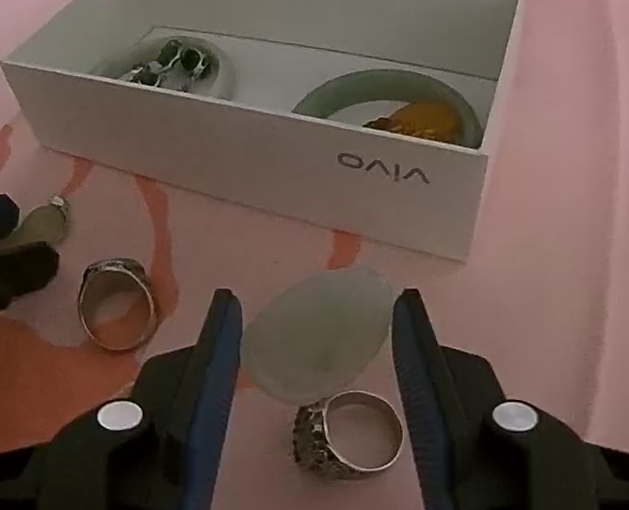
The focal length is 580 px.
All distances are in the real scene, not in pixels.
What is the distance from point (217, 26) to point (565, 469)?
0.25m

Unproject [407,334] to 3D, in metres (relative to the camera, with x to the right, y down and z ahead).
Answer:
(0.017, 0.015, 0.105)

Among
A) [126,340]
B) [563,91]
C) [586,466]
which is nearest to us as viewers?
[586,466]

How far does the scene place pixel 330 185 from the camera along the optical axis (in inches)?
6.74

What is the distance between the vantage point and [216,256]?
0.19 m

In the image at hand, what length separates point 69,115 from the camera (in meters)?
0.20

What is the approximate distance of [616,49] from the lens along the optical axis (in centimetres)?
22.8

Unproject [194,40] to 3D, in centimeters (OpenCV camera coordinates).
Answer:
(-5.5, -9.6, 24.5)

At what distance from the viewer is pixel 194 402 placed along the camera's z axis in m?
0.09

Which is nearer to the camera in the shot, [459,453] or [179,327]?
[459,453]

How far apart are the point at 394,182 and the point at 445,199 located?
1.5cm

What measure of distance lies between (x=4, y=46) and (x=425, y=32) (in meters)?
0.24

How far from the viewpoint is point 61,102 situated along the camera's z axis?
0.644ft

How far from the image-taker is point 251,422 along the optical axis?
0.505 feet

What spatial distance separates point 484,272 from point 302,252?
0.06m

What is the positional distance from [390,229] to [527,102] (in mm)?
90

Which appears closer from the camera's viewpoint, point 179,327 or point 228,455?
point 228,455

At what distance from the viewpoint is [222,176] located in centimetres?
19.0

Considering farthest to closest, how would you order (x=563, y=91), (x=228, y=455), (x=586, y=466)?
(x=563, y=91), (x=228, y=455), (x=586, y=466)

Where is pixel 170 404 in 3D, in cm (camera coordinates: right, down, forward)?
(-2.2, 2.4, 8.6)

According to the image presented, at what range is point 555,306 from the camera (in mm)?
163

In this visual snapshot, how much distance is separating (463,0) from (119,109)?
13.4cm

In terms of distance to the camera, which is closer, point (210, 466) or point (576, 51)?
point (210, 466)
